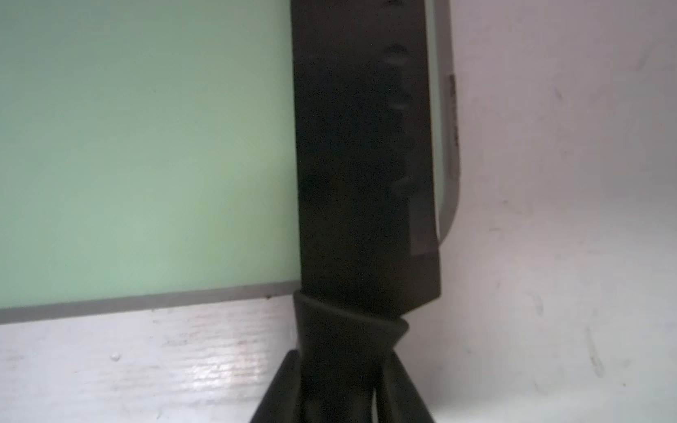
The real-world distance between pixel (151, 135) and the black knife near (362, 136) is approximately 6.9 cm.
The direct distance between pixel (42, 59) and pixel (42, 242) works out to 5.5 cm.
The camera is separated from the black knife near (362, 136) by 8.1 cm.
